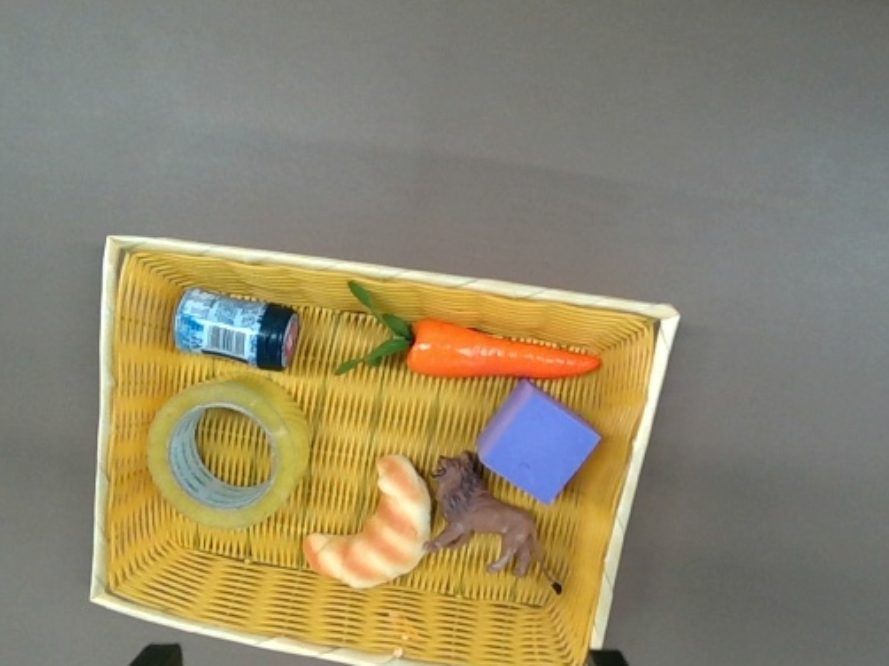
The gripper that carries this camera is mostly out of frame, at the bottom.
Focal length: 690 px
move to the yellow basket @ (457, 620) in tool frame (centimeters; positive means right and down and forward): 3, 15, 37
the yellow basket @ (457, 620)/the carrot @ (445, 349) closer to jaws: carrot
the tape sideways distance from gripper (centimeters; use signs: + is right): -18
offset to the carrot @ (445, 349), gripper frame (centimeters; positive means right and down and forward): 2, -7, 34
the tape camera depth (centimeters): 52
